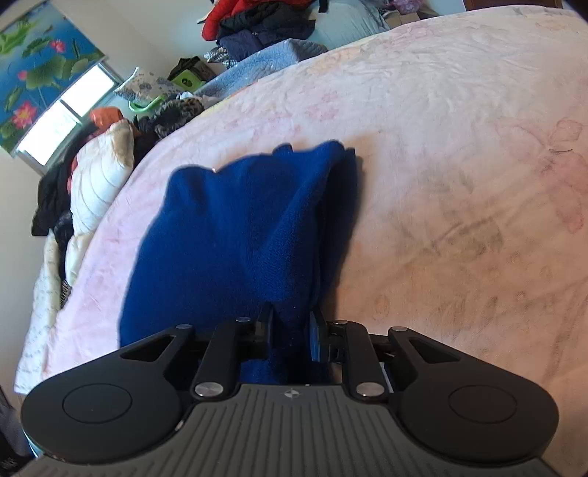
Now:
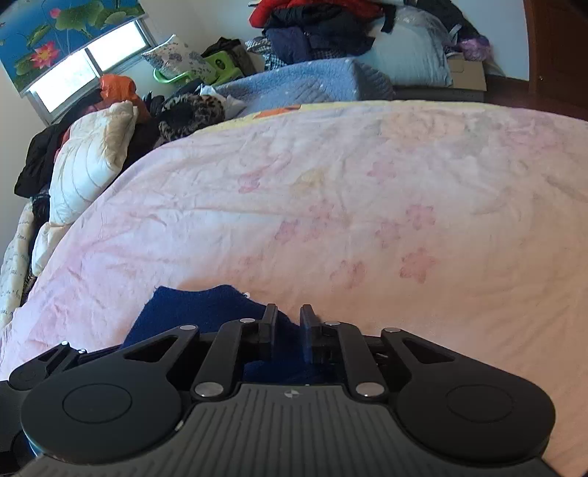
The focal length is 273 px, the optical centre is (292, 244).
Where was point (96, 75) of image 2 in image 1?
[76, 122]
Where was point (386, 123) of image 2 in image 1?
[310, 67]
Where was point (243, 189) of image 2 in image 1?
[228, 130]
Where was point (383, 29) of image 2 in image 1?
[320, 10]
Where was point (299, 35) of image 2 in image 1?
[249, 36]
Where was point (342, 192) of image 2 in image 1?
[286, 106]
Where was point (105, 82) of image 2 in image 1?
[96, 114]
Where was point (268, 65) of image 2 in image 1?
[229, 68]
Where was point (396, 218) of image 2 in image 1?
[315, 102]
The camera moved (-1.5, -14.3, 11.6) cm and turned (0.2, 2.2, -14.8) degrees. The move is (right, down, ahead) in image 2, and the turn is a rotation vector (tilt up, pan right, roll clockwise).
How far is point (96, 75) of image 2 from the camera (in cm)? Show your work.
Match in image 1: (76, 122)
Lens distortion: too large to triangulate
Depth ≈ 138.0 cm
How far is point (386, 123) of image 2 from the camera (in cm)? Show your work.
Match in image 1: (310, 67)
Lens distortion: too large to triangulate
Depth ≈ 27.4 cm
